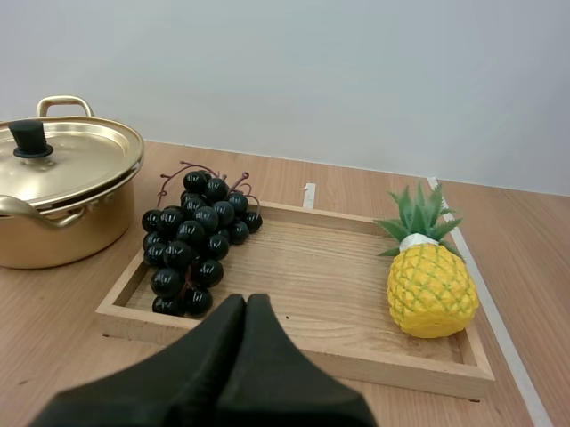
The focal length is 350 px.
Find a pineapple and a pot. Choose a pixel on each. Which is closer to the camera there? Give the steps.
Pineapple: pixel (432, 293), depth ≈ 22.0 cm
Pot: pixel (68, 168), depth ≈ 27.7 cm
Comparison: 22.0 < 27.7
Closer: pineapple
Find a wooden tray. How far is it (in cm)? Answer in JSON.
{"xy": [315, 261], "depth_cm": 30.8}
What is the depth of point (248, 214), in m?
0.326
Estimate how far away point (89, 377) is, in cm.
21.7
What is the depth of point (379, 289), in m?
0.288
